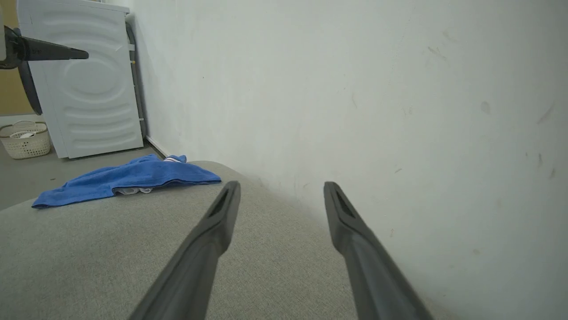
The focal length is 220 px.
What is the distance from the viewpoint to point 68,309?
8.49 inches

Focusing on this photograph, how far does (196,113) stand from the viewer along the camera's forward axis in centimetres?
91.4

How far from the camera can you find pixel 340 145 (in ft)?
1.49

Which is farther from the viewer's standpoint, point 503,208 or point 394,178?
point 394,178

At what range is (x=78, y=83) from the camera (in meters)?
1.17

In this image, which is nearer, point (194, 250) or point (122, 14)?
point (194, 250)

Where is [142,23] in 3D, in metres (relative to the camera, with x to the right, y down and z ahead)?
(-0.764, -0.831, 1.140)

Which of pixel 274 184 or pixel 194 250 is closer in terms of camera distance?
pixel 194 250

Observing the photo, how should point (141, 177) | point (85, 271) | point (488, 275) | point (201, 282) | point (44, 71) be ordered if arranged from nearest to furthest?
point (201, 282), point (85, 271), point (488, 275), point (141, 177), point (44, 71)

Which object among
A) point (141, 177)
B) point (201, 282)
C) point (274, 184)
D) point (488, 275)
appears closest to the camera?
point (201, 282)

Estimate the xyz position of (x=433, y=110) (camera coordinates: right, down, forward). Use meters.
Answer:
(0.225, -0.098, 0.317)

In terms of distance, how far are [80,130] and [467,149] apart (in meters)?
1.77

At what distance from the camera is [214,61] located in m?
0.72

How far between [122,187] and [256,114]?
1.246ft

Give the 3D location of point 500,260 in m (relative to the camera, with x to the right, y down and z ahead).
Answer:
(0.319, 0.124, 0.300)

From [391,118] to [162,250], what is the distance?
1.338ft

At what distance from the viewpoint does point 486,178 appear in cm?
29.2

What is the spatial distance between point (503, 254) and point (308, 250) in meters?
0.28

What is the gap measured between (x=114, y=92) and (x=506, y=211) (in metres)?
1.78

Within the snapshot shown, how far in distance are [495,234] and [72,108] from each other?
5.968 ft

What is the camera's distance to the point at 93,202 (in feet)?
1.28

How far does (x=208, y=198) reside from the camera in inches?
16.82

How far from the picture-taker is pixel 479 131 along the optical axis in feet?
0.93
